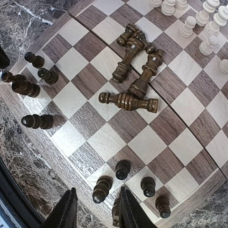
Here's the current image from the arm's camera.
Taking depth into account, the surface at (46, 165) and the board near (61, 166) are 4.2 cm apart.
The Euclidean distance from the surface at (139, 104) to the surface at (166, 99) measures 3.3 cm.
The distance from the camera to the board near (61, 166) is 17.1 cm.
